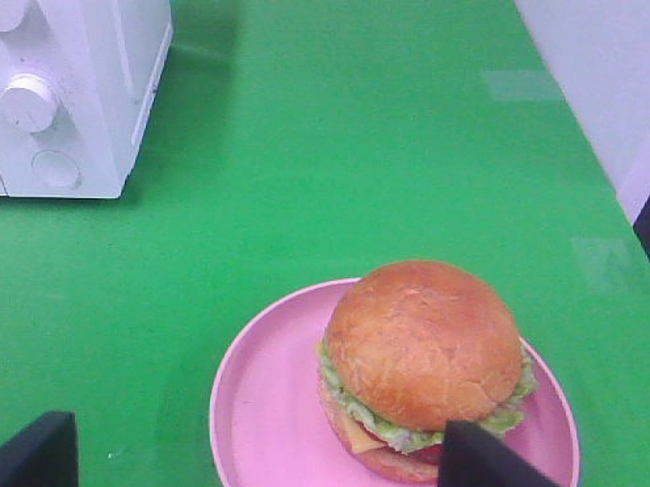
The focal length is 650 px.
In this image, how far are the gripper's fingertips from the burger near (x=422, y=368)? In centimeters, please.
19.3 centimetres

